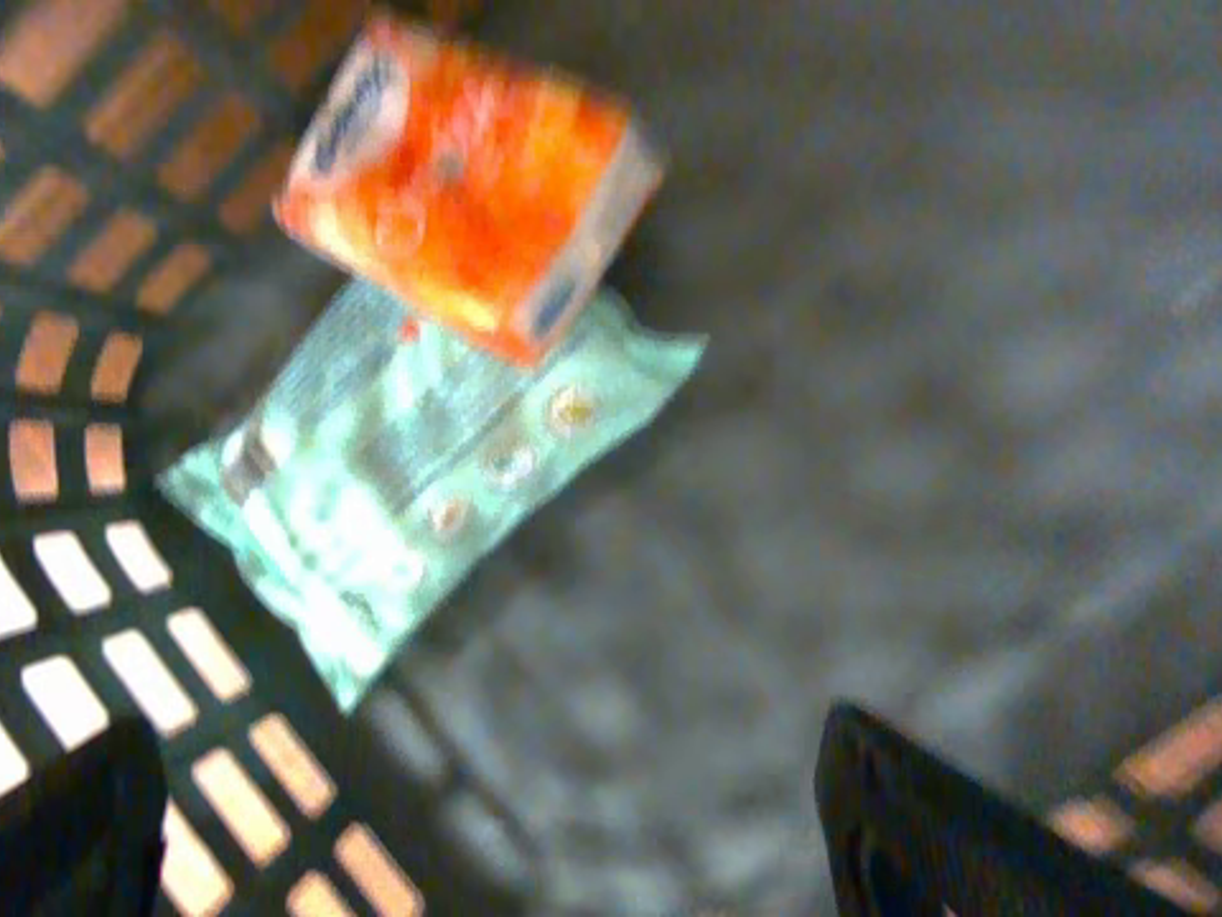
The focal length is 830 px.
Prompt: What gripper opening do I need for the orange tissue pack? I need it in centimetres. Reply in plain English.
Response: Maybe 7.5cm.

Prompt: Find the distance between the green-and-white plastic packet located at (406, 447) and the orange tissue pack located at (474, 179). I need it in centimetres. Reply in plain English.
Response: They're about 7.3cm apart.

